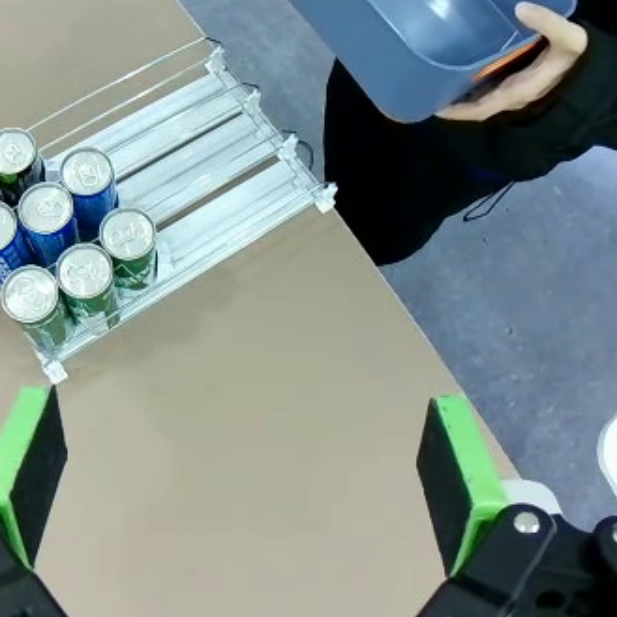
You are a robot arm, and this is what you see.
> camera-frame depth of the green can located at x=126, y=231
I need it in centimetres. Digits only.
60.8
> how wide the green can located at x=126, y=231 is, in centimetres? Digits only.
4.7
